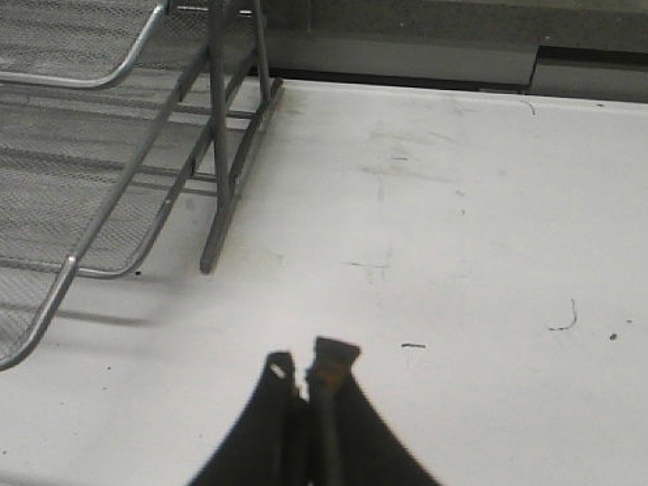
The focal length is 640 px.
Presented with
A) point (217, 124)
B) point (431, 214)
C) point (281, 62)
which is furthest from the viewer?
point (281, 62)

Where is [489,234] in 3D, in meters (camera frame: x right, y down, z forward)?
(0.127, -0.007, 0.502)

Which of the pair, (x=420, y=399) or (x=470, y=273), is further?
(x=470, y=273)

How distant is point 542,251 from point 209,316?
249 millimetres

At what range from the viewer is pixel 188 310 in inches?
17.08

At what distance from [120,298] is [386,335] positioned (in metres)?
0.182

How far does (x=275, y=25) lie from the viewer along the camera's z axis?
0.630 metres

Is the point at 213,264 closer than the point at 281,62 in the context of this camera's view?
Yes

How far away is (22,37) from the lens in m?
0.389

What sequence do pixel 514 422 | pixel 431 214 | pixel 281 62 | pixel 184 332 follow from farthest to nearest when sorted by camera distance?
pixel 281 62
pixel 431 214
pixel 184 332
pixel 514 422

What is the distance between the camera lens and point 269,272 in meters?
0.463

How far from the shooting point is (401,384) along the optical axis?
395 millimetres

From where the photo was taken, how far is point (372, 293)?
451 millimetres

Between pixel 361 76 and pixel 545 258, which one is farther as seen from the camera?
pixel 361 76

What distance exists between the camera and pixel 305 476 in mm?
96

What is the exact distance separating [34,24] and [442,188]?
33.0 cm

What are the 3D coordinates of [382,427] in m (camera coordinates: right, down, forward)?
(0.008, 0.024, 0.086)

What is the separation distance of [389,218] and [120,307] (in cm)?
21.5

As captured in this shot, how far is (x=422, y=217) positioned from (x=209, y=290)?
0.180 metres

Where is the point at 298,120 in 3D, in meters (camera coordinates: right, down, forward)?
(-0.025, -0.118, 0.617)

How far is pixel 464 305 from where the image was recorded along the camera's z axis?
17.53 inches

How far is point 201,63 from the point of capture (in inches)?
16.63

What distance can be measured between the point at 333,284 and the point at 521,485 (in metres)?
0.174
